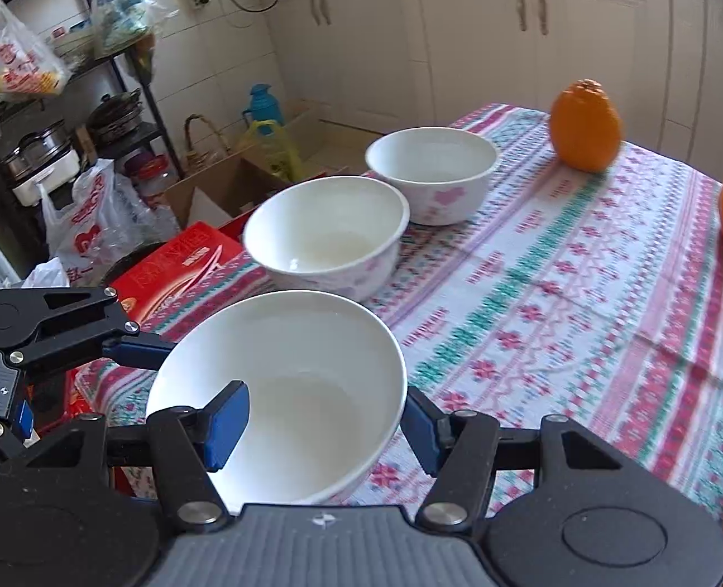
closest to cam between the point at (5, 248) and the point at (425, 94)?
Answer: the point at (5, 248)
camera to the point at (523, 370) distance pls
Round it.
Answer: 23 cm
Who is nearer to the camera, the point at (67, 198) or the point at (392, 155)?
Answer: the point at (392, 155)
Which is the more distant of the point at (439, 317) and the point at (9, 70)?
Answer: the point at (9, 70)
